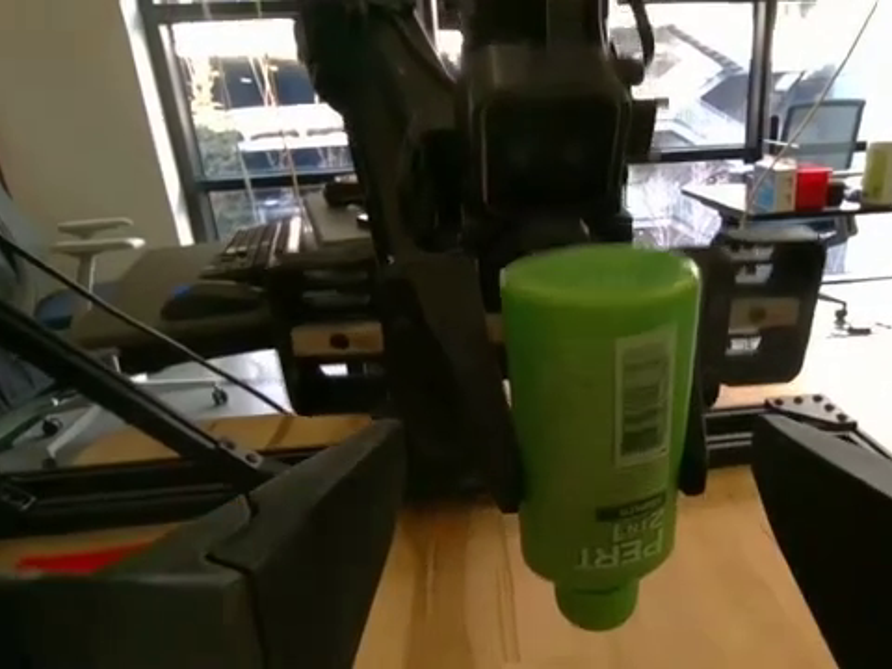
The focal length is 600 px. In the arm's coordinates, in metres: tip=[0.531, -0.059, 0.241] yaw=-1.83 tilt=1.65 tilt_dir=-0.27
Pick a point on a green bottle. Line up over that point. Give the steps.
Green bottle: pixel (601, 300)
Where the gripper would land: (591, 435)
Offset right in the picture ≈ 0.003 m
Offset up in the picture ≈ 0.002 m
Picture right, in the arm's axes = (cos(yaw), sin(yaw)) = (cos(-1.83), sin(-1.83)) = (-0.256, -0.967)
Picture up, in the arm's axes = (-sin(yaw), cos(yaw)) = (0.967, -0.256)
Move = offset right · picture right + offset up · picture up = 0.003 · (-0.256, -0.967) + 0.002 · (0.967, -0.256) = (0.001, -0.003) m
Target = tip + move = (0.531, -0.059) + (0.001, -0.003) = (0.532, -0.062) m
Distance to move = √(0.001² + (-0.003)²) = 0.003 m
Already lined up (within 0.02 m)? 0.003 < 0.02, so yes
